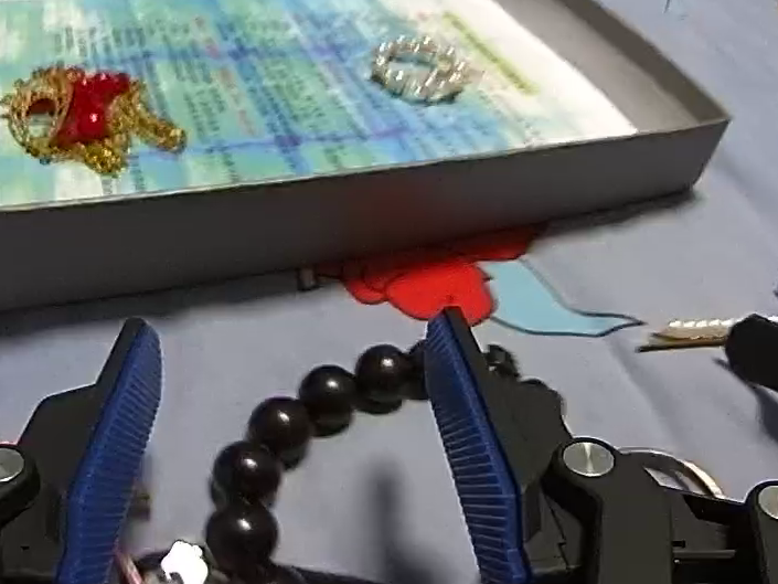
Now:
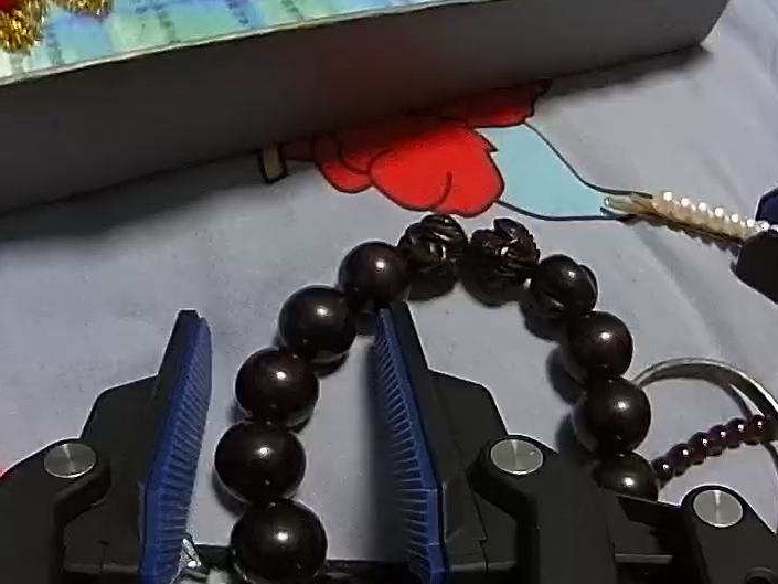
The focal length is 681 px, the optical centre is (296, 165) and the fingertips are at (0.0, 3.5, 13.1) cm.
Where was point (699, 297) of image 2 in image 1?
[657, 400]
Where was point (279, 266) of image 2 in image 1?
[309, 354]
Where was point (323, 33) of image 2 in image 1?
[357, 180]
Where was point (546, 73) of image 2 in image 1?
[544, 216]
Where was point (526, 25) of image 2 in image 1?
[529, 176]
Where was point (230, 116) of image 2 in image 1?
[277, 239]
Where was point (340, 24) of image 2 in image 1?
[371, 174]
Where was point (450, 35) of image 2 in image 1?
[463, 184]
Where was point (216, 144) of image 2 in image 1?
[264, 260]
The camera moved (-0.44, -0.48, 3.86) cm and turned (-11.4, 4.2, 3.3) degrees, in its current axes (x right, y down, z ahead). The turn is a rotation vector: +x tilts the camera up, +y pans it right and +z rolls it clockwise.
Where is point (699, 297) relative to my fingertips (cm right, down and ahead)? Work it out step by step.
Same point in image 1: (657, 400)
Lens distortion: significant, but it mostly cancels in the depth
With the camera's turn undone = (657, 400) rotated by (11.4, -4.2, -3.3) degrees = (590, 233)
Parallax in x = 590 - 699 = -109 px
Pixels from centre = 590 - 296 = 294 px
Depth = (focal length · move right - pixels from centre · move ahead) / parallax = (681 · (-0.44) - 294 · 3.86) / (-109) = (-299.64 - 1134.84) / (-109) = -1434.48 / (-109) = 13.2 cm
Right of the camera ≈ 9.1 cm
Down from the camera ≈ 3.0 cm
Offset = (right, down, depth) - fingertips = (9.1, 3.0, 13.2) - (0.0, 3.5, 13.1) = (9.1, -0.5, 0.1) cm
Would closing now pinch that exact spot? no
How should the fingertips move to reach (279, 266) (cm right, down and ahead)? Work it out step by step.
Same point in image 1: (309, 354)
Lens distortion: too large to triangulate
Depth by eye ≈ 13.1 cm
Right of the camera = (x - centre x) · depth / focal length = (279 - 296) · 13.1 / 681 = -0.3 cm
Down from the camera = (y - centre y) · depth / focal length = (266 - 165) · 13.1 / 681 = 1.9 cm
Offset = (right, down, depth) - fingertips = (-0.3, 1.9, 13.1) - (0.0, 3.5, 13.1) = (-0.3, -1.6, 0.0) cm
Would closing now pinch that exact spot? maybe
